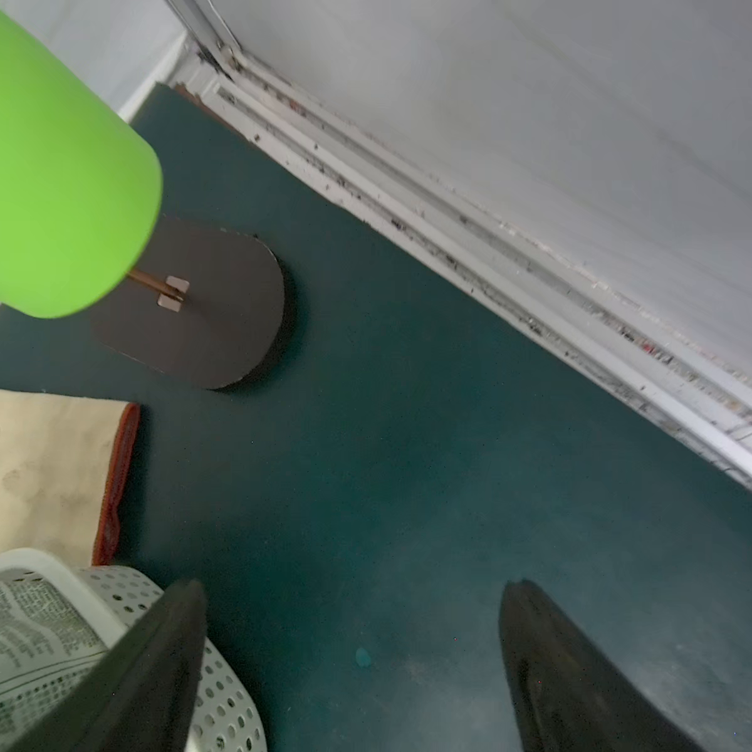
Q: State the distance between the gripper fingertips and the perforated basket at pixel (227, 690).
A: about 21.9 cm
